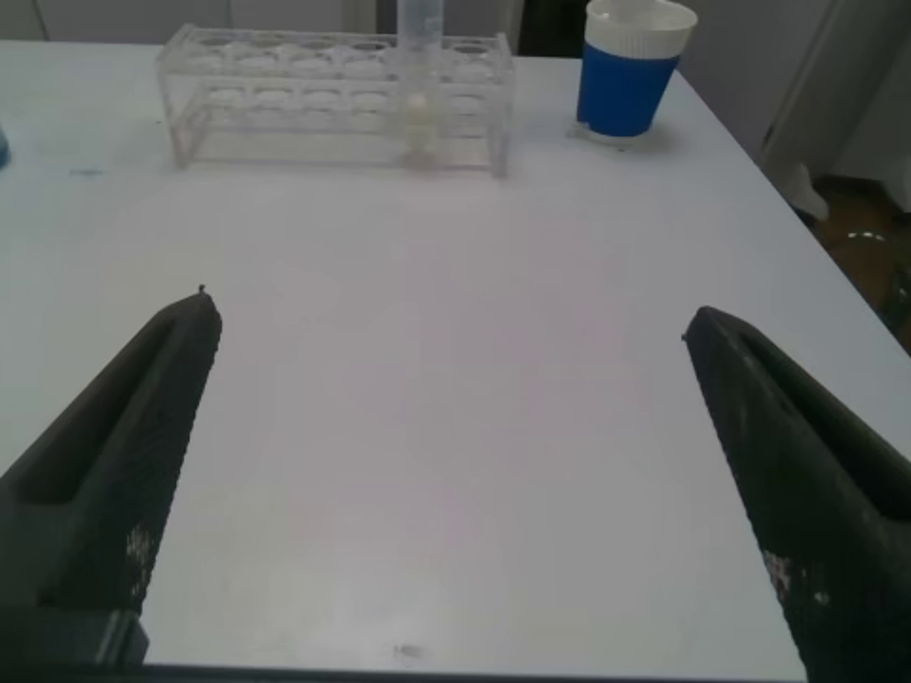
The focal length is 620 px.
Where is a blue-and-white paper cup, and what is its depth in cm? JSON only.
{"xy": [636, 38], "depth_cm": 42.5}
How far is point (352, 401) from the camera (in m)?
0.290
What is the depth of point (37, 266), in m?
0.357
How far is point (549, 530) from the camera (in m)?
0.247
